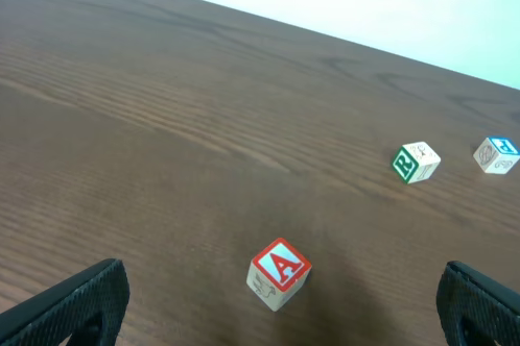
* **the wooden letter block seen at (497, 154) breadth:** 0.04 meters
